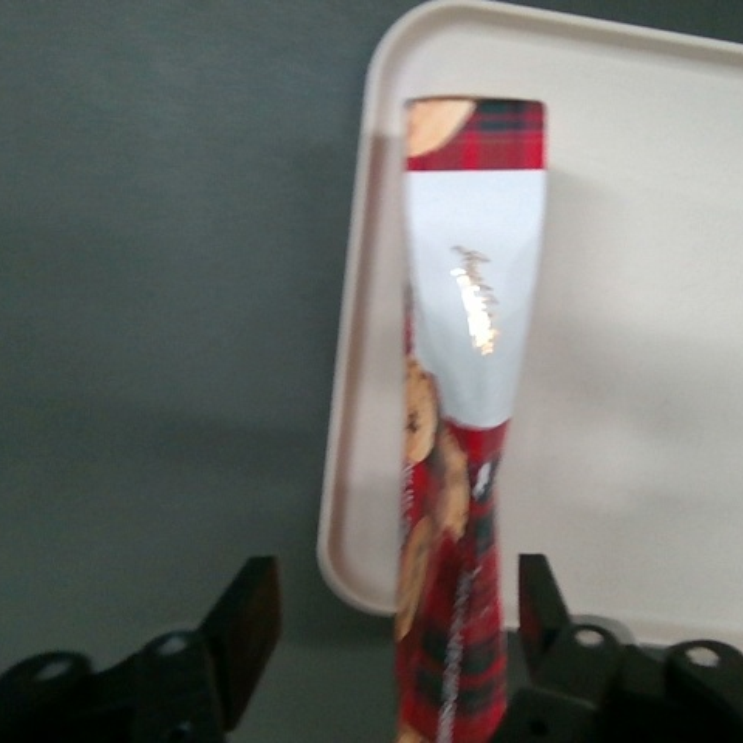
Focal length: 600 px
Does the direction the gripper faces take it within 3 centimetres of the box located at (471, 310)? no
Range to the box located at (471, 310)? 16.9 centimetres
